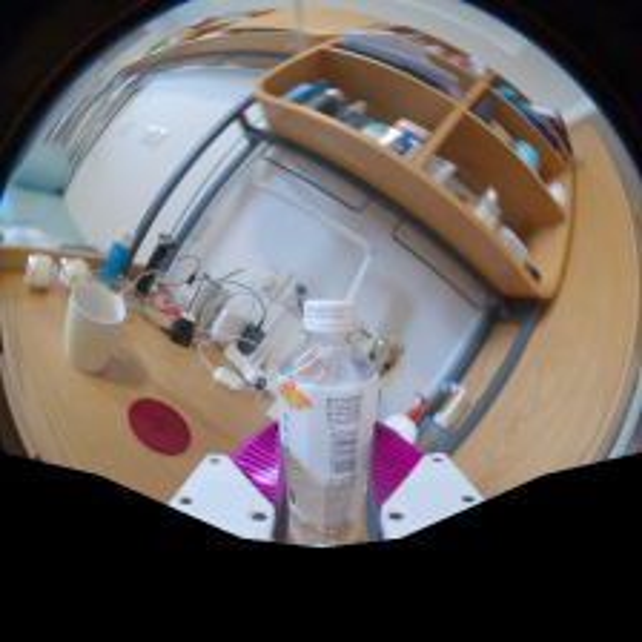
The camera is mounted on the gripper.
Estimate depth: point x=374, y=333. Give it in inches. Reply in plain English.
Answer:
Measured from the camera, point x=374, y=333 is 23.3 in away.
Estimate depth: point x=299, y=336. Give it in inches. Reply in plain English.
Answer:
Measured from the camera, point x=299, y=336 is 25.2 in away.
Estimate depth: point x=422, y=279. Give it in inches. Reply in plain English.
Answer:
Measured from the camera, point x=422, y=279 is 24.6 in away.
Estimate depth: point x=267, y=233. Give it in inches. Reply in plain English.
Answer:
Measured from the camera, point x=267, y=233 is 24.5 in away.
Estimate depth: point x=141, y=385. Give it in inches. Reply in plain English.
Answer:
Measured from the camera, point x=141, y=385 is 10.4 in away.
Estimate depth: point x=439, y=371. Give it in inches. Reply in plain English.
Answer:
Measured from the camera, point x=439, y=371 is 25.4 in away.
